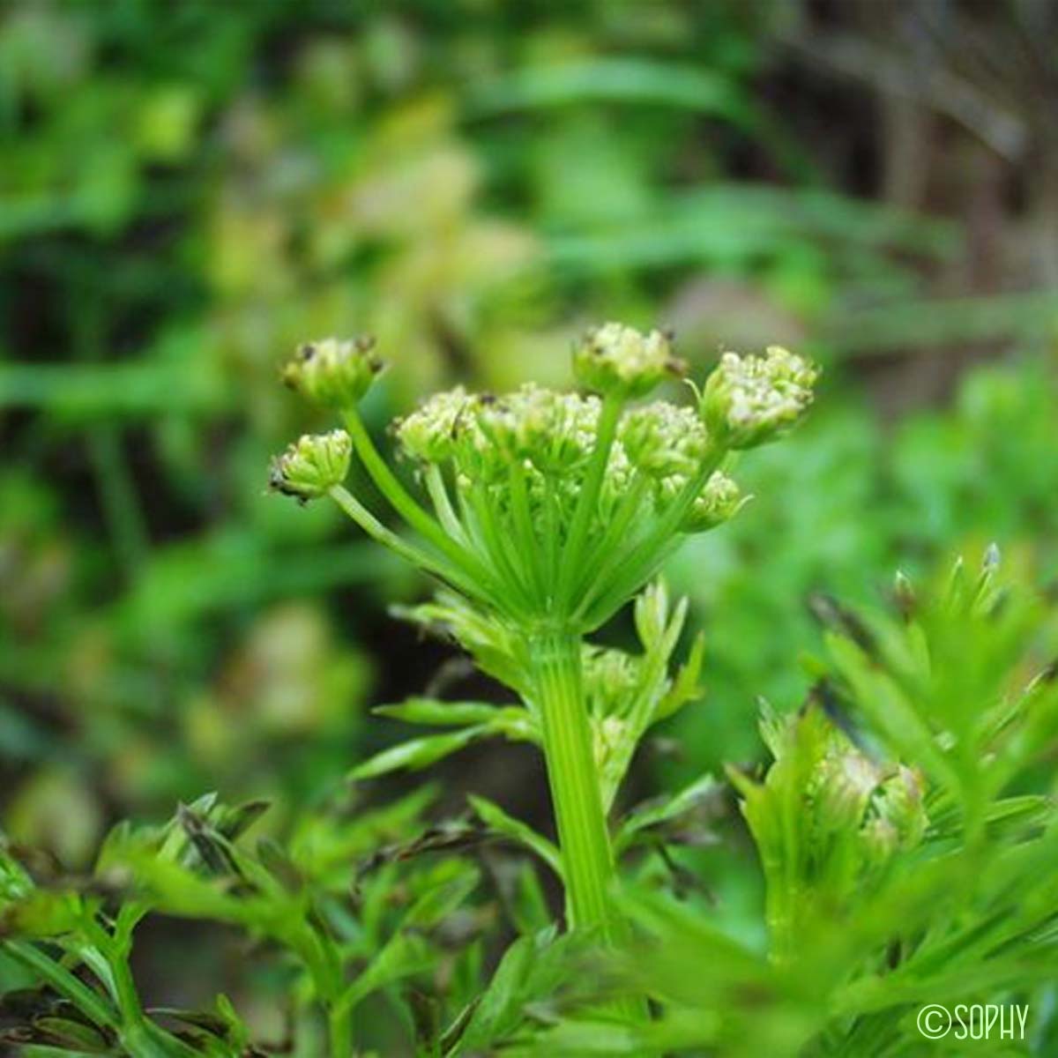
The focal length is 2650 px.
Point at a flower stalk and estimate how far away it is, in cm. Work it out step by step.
Position in the image: (552, 525)
Endpoints: (536, 387), (621, 1011)
Apparent span = √((621 - 536)² + (1011 - 387)²) = 630 px
Actual span ≈ 5.1 cm
Distance = focal length × actual span / apparent span = 2650 × 5.1 / 630 = 21.5 cm
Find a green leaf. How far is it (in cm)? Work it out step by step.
Position in the image: (417, 752)
Endpoints: (349, 774), (487, 730)
Apparent span = √((487 - 349)² + (774 - 730)²) = 145 px
Actual span ≈ 1.3 cm
Distance = focal length × actual span / apparent span = 2650 × 1.3 / 145 = 23.8 cm
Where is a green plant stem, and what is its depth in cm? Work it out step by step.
Position in the image: (578, 794)
Endpoints: (547, 633), (620, 1014)
Apparent span = √((620 - 547)² + (1014 - 633)²) = 388 px
Actual span ≈ 3.1 cm
Distance = focal length × actual span / apparent span = 2650 × 3.1 / 388 = 21.2 cm
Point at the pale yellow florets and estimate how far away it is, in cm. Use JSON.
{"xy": [756, 396], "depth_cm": 21.3}
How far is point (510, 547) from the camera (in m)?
0.217
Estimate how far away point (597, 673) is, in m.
0.239
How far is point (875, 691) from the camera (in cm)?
20.0
